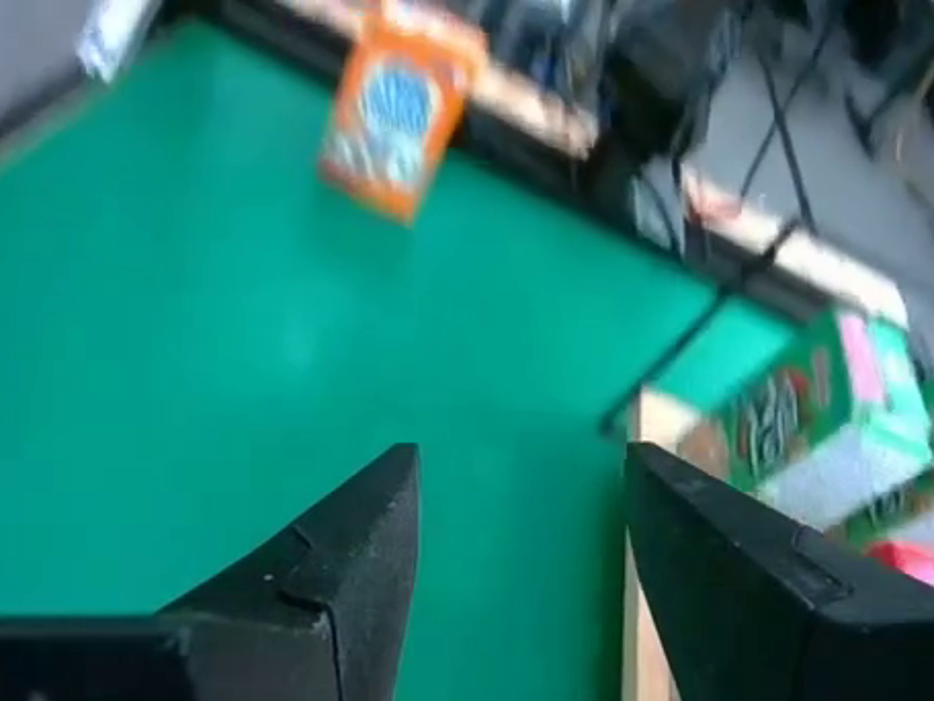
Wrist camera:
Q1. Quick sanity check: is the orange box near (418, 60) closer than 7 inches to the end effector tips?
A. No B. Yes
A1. A.

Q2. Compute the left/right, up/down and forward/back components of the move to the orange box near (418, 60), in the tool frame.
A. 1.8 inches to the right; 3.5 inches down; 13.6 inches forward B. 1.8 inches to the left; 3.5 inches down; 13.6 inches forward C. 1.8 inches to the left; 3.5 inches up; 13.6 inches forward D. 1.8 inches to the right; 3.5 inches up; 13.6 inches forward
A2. C.

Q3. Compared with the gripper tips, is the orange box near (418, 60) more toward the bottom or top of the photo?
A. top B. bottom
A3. A.

